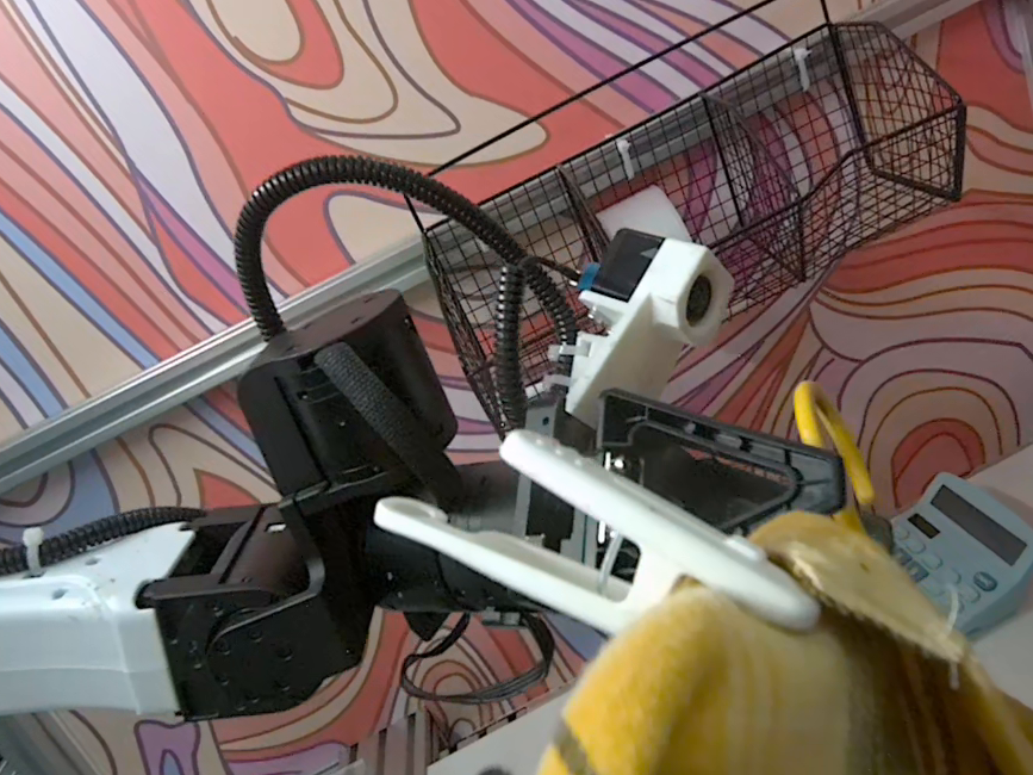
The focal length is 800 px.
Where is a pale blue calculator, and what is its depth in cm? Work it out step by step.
Location: (966, 544)
Edges: (921, 500), (1018, 602)
Size in the image = sqrt((1018 - 921)^2 + (602 - 500)^2) = 141 px
True size: about 10.9 cm
Distance = focal length * true size / size in the image = 800 * 10.9 / 141 = 61.8 cm
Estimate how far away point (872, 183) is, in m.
0.676
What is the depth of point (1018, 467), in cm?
70.8
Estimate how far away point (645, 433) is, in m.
0.274
